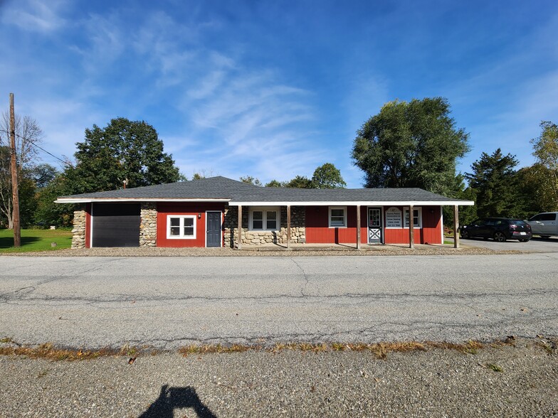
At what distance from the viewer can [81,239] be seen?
624 inches

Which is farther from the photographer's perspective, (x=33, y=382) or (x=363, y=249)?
(x=363, y=249)

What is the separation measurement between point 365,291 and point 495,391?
3396mm

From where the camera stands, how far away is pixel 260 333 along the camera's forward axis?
3848mm

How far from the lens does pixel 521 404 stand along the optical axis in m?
2.36

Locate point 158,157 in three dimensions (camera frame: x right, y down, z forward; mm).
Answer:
(-15526, -6641, 36688)

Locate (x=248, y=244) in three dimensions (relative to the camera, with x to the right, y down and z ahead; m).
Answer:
(-1.80, 2.05, 16.55)

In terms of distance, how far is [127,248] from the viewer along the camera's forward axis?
15.5m

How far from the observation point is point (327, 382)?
2.68 meters

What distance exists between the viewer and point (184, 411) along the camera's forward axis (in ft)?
7.53

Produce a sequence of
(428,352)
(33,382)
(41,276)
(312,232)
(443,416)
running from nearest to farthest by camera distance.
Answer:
(443,416) < (33,382) < (428,352) < (41,276) < (312,232)

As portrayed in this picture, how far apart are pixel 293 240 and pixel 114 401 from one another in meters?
14.6

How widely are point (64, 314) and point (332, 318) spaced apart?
4276mm

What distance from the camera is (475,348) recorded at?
3.35 m

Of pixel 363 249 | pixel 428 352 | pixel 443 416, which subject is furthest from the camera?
pixel 363 249

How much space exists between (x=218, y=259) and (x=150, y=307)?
6344mm

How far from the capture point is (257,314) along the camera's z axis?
458 centimetres

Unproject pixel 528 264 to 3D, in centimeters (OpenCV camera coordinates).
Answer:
(810, 181, 926)

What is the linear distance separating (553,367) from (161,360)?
412 cm

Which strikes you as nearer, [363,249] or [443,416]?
[443,416]

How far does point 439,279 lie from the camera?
23.2 feet

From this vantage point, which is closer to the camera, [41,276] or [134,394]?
[134,394]

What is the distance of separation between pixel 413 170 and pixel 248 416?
30.2 m
